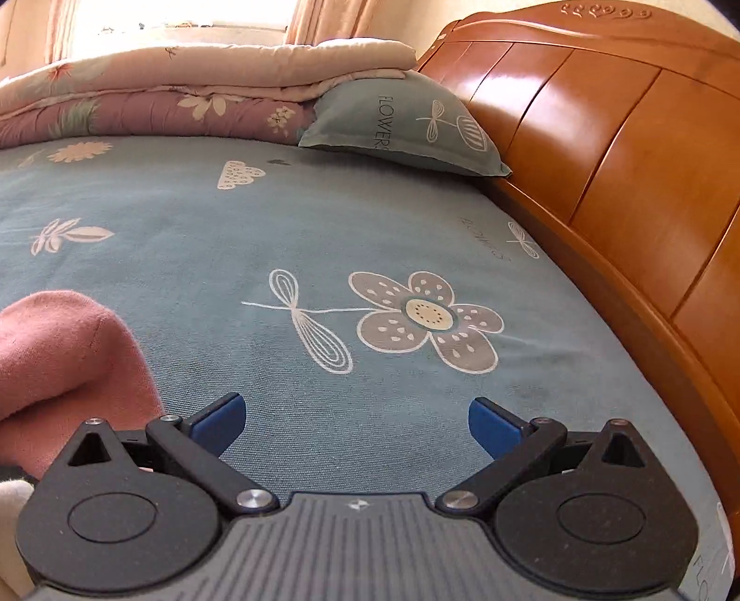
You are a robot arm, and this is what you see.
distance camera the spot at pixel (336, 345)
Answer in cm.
Roughly 26.5 cm.
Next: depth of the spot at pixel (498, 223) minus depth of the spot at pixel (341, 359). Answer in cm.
About 36.5 cm further away.
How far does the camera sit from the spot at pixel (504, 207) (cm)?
Roughly 69.7 cm from the viewpoint.
